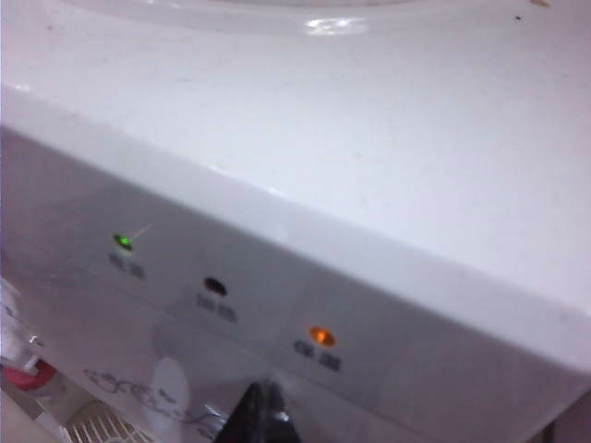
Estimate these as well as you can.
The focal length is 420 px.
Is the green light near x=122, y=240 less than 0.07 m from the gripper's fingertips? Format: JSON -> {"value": true}
